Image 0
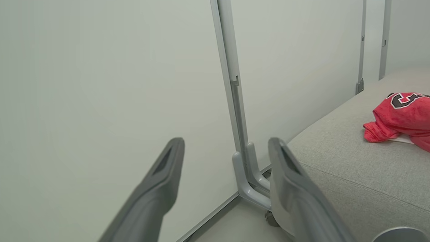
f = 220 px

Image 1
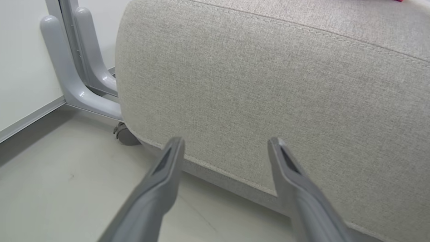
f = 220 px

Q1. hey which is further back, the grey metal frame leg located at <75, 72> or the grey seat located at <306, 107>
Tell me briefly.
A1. The grey metal frame leg is farther.

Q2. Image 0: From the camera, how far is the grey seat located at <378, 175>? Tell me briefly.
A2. Somewhere near 391 mm.

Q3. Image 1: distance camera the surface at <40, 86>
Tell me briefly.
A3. About 456 mm.

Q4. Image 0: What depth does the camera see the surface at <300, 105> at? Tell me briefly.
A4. Around 1019 mm.

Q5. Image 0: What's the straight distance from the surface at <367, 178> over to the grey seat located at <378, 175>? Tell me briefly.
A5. The distance is about 20 mm.

